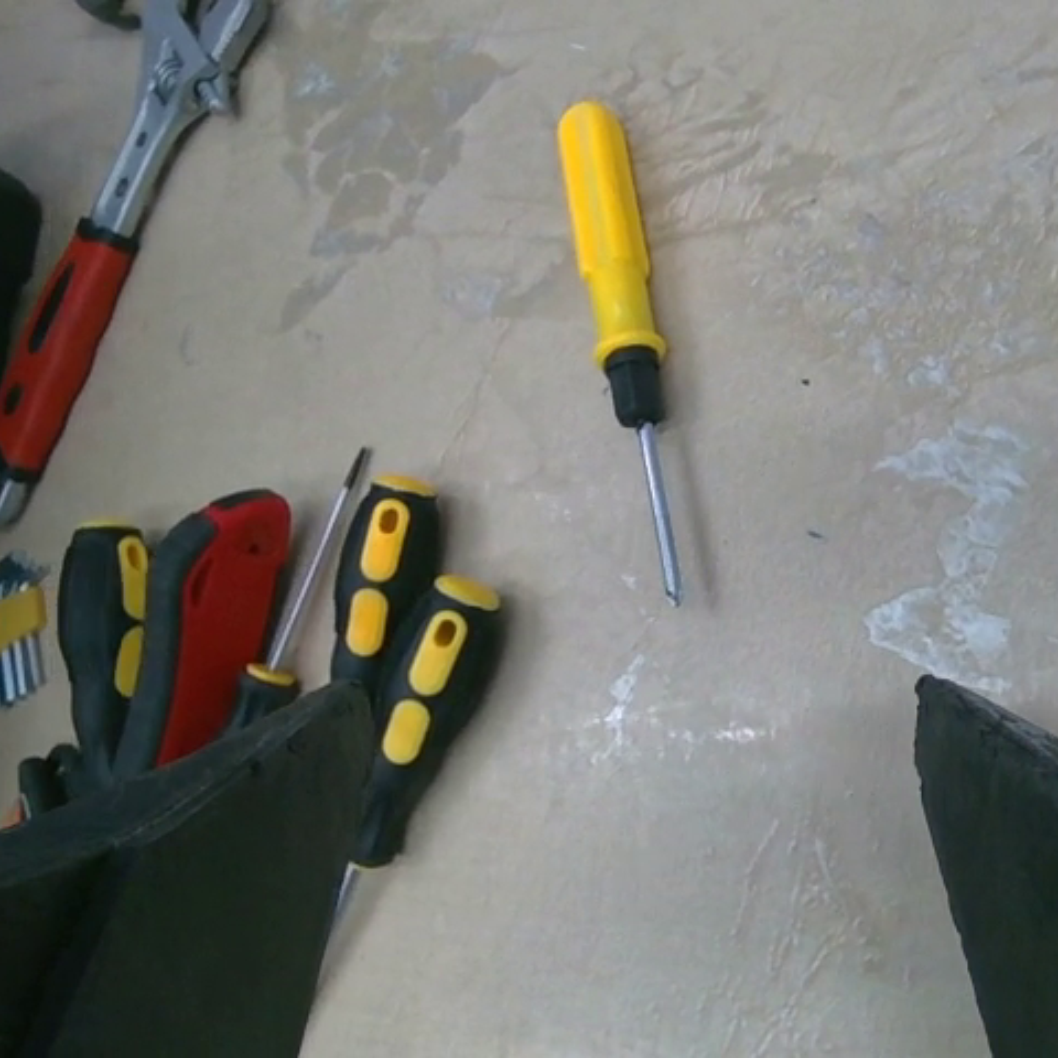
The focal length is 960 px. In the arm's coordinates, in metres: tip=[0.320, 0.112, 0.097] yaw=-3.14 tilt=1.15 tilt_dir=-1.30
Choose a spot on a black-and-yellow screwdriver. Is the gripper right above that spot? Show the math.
Black-and-yellow screwdriver: pixel (596, 166)
Going straight down, the gripper lands at: (824, 739)
Error right in the image ~ -0.048 m
Error up in the image ~ 0.151 m
Image right, in the arm's axes = (cos(yaw), sin(yaw)) = (cos(-3.14), sin(-3.14)) = (-1.000, -0.002)
Image up, in the arm's axes = (-sin(yaw), cos(yaw)) = (0.002, -1.000)
Move = error right * image right + error up * image up = -0.048 * (-1.000, -0.002) + 0.151 * (0.002, -1.000) = (0.048, -0.151) m
Goal = tip + move = (0.320, 0.112) + (0.048, -0.151) = (0.368, -0.039) m
Distance to move = sqrt(0.048**2 + (-0.151)**2) = 0.158 m
Lined up (within 0.02 m)? 0.158 >= 0.02, so no
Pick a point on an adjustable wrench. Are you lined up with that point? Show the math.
Adjustable wrench: pixel (195, 49)
Going straight down, the gripper lands at: (824, 739)
Error right in the image ~ -0.231 m
Error up in the image ~ 0.267 m
Image right, in the arm's axes = (cos(yaw), sin(yaw)) = (cos(-3.14), sin(-3.14)) = (-1.000, -0.002)
Image up, in the arm's axes = (-sin(yaw), cos(yaw)) = (0.002, -1.000)
Move = error right * image right + error up * image up = -0.231 * (-1.000, -0.002) + 0.267 * (0.002, -1.000) = (0.232, -0.267) m
Goal = tip + move = (0.320, 0.112) + (0.232, -0.267) = (0.552, -0.155) m
Distance to move = sqrt(0.232**2 + (-0.267)**2) = 0.354 m
Lined up (within 0.02 m)? 0.354 >= 0.02, so no
